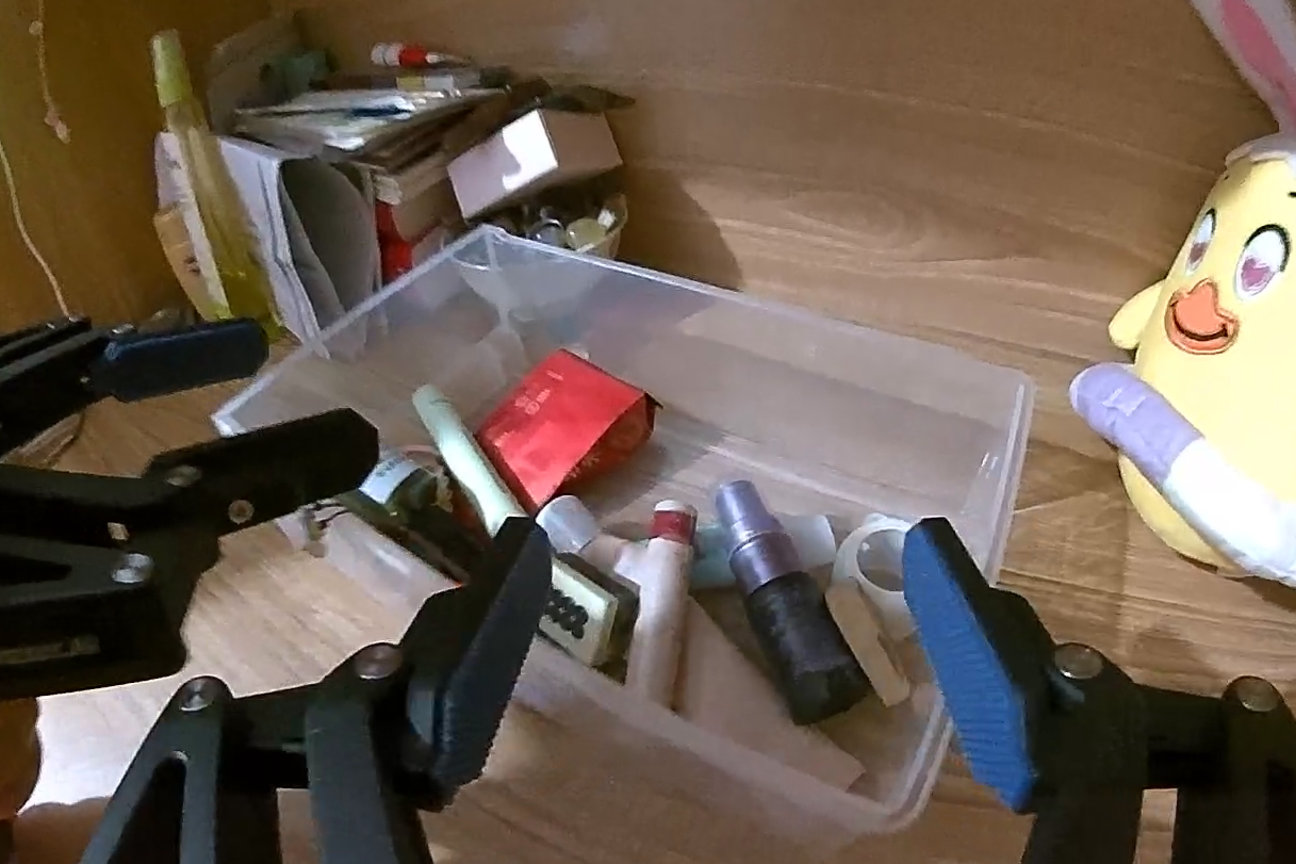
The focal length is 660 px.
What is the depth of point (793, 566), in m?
0.201
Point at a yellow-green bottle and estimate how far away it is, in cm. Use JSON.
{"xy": [240, 282], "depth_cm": 33.9}
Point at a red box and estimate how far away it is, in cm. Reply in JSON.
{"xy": [571, 422], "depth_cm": 26.7}
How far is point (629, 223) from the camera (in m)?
0.406
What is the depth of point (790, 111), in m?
0.328
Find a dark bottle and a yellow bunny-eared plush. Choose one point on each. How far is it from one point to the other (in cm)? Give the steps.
Dark bottle: at (814, 667), depth ≈ 17.5 cm
Yellow bunny-eared plush: at (1240, 326), depth ≈ 17.7 cm
Offset in the image plane ≈ 18.4 cm
Depth offset = 17.7 - 17.5 = 0.2 cm
Distance = √(offset in the image plane² + depth offset²) = √(18.4² + 0.2²) = 18.4 cm
